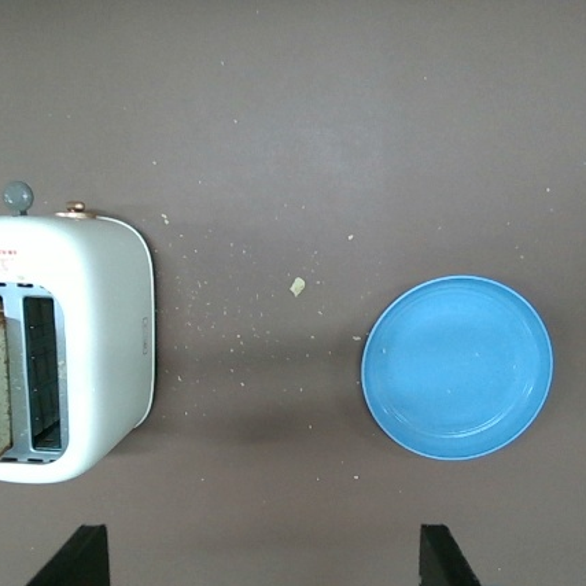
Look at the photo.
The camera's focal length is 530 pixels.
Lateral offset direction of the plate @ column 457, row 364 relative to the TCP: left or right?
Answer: Right, I think.
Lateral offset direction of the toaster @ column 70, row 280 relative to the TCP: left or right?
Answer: Left, I think.
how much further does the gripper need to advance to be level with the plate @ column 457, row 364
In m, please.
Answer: 0.410 metres forward.
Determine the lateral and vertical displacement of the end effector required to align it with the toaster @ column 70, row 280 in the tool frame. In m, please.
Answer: The gripper should go 0.168 metres left and 0.083 metres up.
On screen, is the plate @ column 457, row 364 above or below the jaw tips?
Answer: The plate @ column 457, row 364 appears above the jaw tips in the image.
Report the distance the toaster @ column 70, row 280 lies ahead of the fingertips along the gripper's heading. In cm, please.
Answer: About 25.6 centimetres, forward only.
